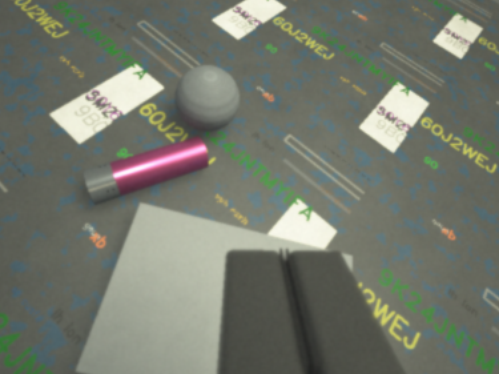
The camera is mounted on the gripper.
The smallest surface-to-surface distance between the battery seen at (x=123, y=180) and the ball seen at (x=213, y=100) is 0.6 cm.
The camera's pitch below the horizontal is 62°.
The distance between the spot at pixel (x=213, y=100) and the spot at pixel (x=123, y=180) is 7.0 cm.
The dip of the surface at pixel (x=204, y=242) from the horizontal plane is 0°.
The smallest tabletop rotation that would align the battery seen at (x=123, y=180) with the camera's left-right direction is 27°.
